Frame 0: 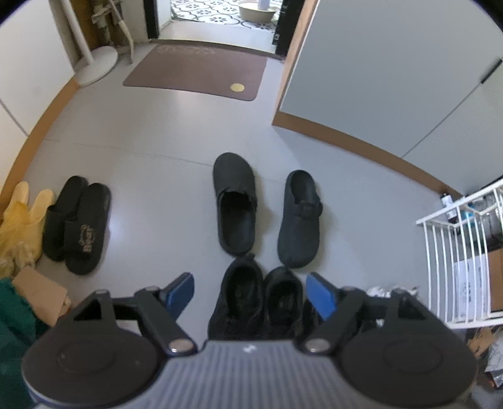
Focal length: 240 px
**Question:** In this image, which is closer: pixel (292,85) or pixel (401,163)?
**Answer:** Pixel (292,85)

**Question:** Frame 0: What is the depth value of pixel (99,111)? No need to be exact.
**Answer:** 72 cm

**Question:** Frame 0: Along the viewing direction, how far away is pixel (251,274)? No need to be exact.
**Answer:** 53 cm

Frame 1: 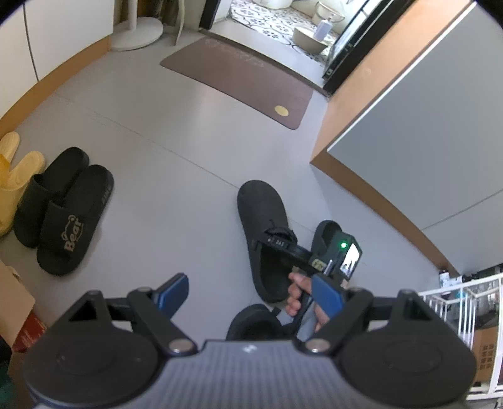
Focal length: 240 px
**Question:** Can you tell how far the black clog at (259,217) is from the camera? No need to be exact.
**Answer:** 51 cm

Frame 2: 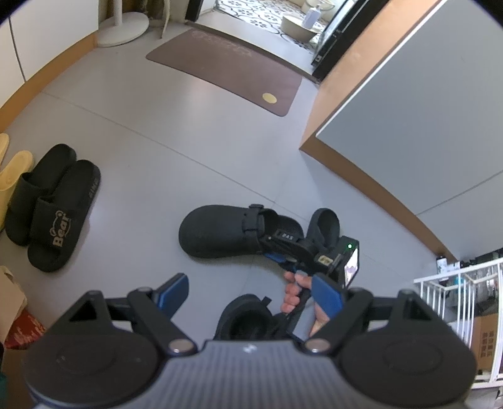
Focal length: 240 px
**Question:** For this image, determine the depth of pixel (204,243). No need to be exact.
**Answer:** 46 cm

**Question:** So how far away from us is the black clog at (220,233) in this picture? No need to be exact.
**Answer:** 45 cm

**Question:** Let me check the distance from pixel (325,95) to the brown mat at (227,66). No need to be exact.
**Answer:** 39 cm

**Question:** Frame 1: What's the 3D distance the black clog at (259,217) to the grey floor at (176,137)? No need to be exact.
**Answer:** 33 cm

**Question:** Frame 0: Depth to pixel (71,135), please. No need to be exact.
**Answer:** 67 cm

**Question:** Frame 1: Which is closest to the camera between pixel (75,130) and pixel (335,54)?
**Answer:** Pixel (75,130)

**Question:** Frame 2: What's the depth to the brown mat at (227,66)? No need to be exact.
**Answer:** 76 cm

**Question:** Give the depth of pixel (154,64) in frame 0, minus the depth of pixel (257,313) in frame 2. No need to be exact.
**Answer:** 42 cm

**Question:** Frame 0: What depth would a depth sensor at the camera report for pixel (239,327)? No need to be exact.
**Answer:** 48 cm

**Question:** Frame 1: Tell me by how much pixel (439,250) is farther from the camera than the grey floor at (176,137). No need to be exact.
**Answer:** 14 cm

